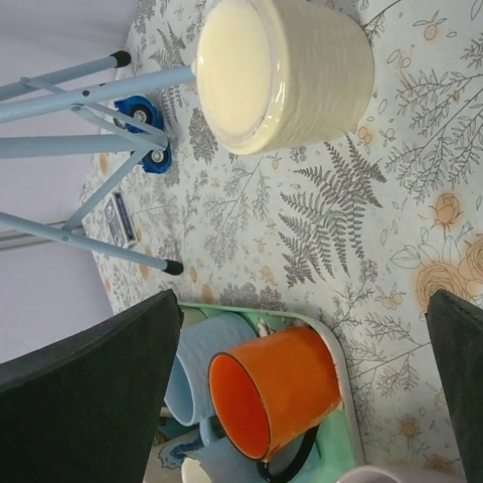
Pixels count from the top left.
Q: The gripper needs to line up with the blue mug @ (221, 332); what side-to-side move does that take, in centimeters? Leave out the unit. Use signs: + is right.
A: -8.5
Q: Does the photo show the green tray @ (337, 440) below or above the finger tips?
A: Below.
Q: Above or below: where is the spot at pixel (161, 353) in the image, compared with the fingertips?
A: Below.
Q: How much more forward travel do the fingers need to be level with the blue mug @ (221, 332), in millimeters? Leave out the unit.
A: 138
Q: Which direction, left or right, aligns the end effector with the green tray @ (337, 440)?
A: right
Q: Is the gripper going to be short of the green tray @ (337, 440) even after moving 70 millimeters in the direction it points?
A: No.
